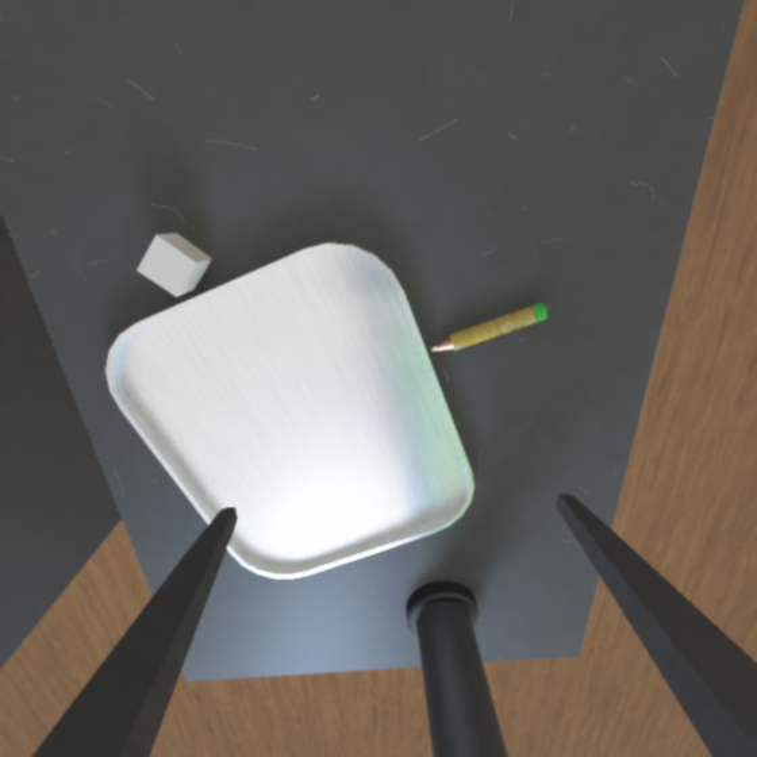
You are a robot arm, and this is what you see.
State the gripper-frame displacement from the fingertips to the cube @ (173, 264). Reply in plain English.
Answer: The move is 15.2cm left, 5.2cm up and 20.8cm forward.
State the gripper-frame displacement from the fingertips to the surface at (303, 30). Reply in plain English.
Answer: The move is 4.8cm left, 20.2cm up and 24.0cm forward.
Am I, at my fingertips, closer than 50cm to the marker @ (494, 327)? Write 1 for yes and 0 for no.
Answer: 1
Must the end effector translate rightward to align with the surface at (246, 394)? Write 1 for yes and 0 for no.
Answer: 0
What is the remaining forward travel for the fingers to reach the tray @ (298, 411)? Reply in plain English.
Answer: About 23.6cm, forward only.
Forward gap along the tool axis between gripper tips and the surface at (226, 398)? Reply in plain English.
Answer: 23.6cm.
